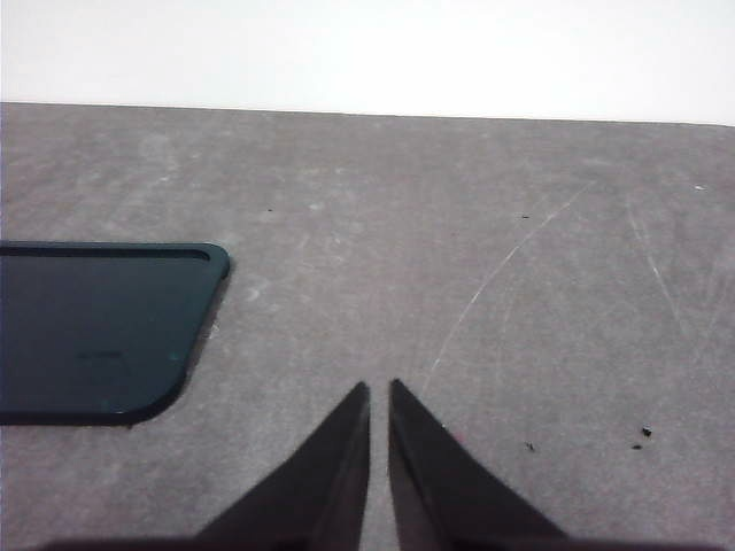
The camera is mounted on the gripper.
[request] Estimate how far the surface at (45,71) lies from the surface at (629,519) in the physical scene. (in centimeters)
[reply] 77.2
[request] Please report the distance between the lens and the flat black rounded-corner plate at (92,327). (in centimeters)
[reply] 30.8
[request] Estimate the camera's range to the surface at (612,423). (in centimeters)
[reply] 26.6
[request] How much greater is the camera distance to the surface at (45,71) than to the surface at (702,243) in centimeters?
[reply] 22.8
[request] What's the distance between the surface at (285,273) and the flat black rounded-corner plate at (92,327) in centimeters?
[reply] 12.4
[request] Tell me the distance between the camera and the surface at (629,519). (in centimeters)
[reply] 22.2
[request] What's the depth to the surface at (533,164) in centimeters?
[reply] 56.0
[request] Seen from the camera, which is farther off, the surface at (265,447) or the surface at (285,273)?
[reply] surface at (285,273)
